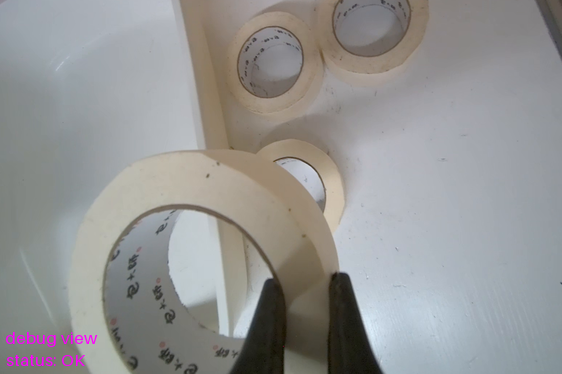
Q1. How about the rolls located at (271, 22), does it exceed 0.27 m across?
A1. No

